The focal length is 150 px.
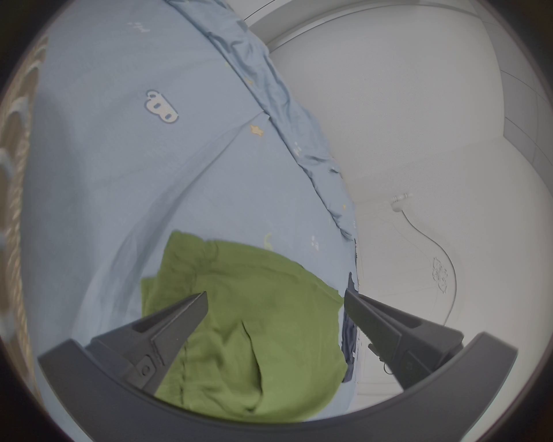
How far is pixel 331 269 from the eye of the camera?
46.8 cm

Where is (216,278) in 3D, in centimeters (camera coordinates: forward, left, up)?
(12.7, 5.5, -5.3)

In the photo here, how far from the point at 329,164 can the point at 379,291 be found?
83.9 cm

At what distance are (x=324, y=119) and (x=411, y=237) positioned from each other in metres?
1.21

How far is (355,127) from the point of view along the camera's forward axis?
1156 millimetres

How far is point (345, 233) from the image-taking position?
0.74 m

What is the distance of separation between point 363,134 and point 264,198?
4.940ft

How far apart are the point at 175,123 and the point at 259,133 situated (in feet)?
0.62

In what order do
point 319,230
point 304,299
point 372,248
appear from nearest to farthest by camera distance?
point 304,299 < point 319,230 < point 372,248

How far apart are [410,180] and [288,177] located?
1.49 metres

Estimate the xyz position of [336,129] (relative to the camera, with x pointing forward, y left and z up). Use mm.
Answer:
(1221, -570, 868)

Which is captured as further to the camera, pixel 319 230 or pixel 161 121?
pixel 319 230

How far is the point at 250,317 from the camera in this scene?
143 millimetres

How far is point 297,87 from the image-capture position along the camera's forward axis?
39.52 inches

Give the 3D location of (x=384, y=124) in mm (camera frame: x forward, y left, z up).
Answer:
(1056, -1012, 912)

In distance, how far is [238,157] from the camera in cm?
21.2

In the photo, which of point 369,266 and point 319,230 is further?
point 369,266

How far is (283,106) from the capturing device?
0.36 metres

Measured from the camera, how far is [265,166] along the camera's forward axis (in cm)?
27.2

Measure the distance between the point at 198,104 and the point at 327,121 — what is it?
139.4 centimetres

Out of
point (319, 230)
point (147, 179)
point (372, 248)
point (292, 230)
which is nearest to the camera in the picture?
point (147, 179)

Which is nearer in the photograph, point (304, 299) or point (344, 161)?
point (304, 299)

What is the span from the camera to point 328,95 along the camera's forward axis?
99.7cm
